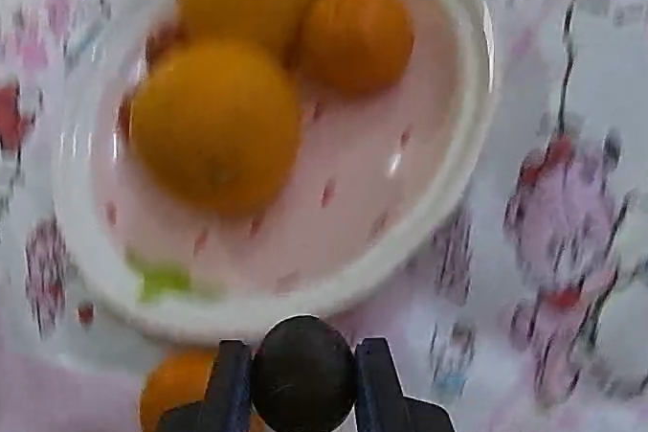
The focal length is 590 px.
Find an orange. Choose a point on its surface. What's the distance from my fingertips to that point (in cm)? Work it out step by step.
Where the fingertips would meet: at (307, 373), depth ~ 12.9 cm
Orange: at (217, 114), depth ~ 19.7 cm
Forward = object depth - fingertip depth = 19.7 - 12.9 = 6.8 cm
Right of the fingertips ~ -3.0 cm
Down from the fingertips ~ -6.9 cm
Distance = sqrt(forward**2 + right**2 + down**2) = sqrt(6.8**2 + (-3.0)**2 + (-6.9)**2) = 10.1 cm
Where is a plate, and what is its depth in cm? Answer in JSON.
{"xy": [382, 170], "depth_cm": 21.8}
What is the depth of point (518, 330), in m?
0.177
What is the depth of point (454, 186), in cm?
18.0
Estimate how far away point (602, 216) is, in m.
0.172
